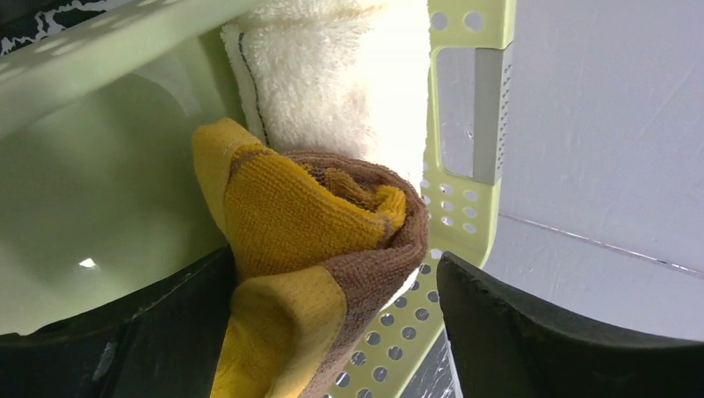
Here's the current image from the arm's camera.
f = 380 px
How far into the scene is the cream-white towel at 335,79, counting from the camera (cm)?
about 13.2 cm
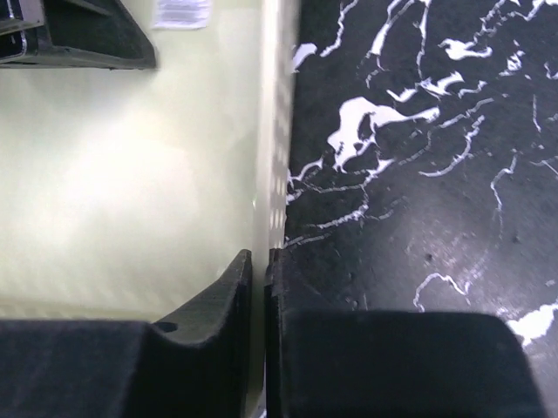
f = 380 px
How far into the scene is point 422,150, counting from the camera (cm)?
about 18.9 cm
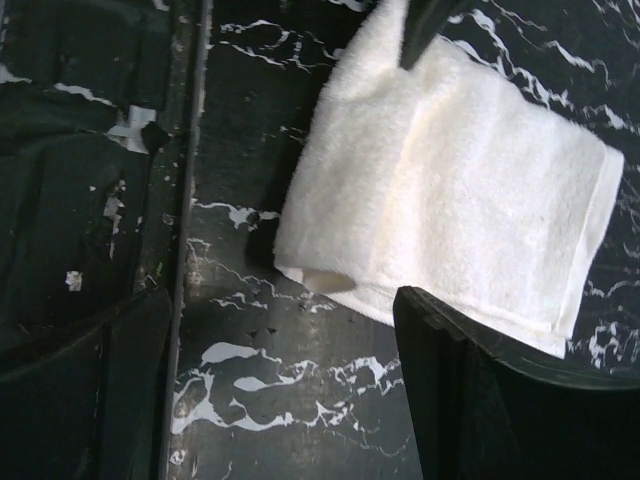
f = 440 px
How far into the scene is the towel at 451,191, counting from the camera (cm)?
about 25.0 cm
